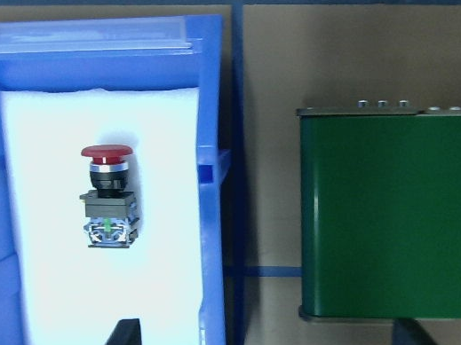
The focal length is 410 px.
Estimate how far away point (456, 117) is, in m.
0.286
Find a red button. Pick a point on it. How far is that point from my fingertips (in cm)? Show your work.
Where the fingertips would meet: at (270, 326), depth ~ 16.0 cm
Red button: at (105, 154), depth ~ 30.2 cm
Ahead = object depth - fingertip depth = 30.2 - 16.0 = 14.2 cm
Right of the fingertips ~ -11.0 cm
Down from the fingertips ~ -7.5 cm
Total distance = sqrt(ahead**2 + right**2 + down**2) = sqrt(14.2**2 + (-11.0)**2 + (-7.5)**2) = 19.5 cm
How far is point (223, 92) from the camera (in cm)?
35.7
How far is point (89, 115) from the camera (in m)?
0.334
